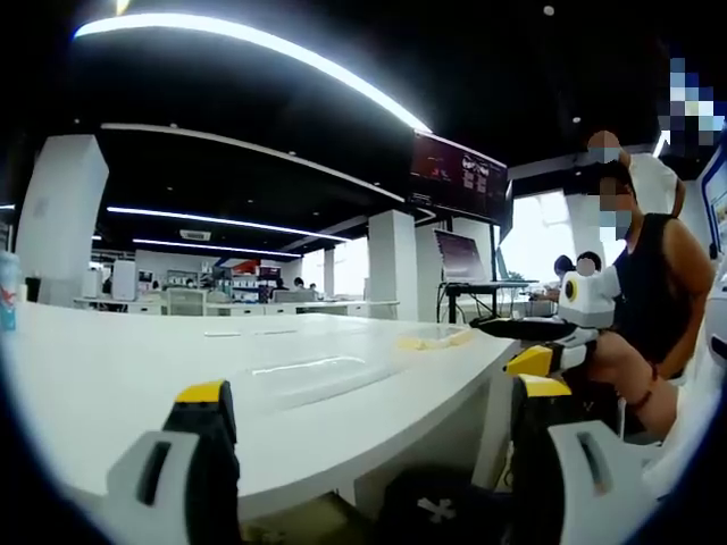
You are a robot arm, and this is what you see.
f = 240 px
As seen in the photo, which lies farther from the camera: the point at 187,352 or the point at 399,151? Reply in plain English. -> I'd go with the point at 399,151.
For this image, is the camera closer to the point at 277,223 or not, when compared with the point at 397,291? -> no
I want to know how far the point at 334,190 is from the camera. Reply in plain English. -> Estimated at 13.7 feet.
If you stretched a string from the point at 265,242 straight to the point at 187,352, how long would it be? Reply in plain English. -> They're about 20.9 feet apart.
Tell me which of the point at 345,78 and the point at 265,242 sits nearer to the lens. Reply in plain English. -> The point at 345,78 is the nearer one.
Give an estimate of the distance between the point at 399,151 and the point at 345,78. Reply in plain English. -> I get 6.0 feet.
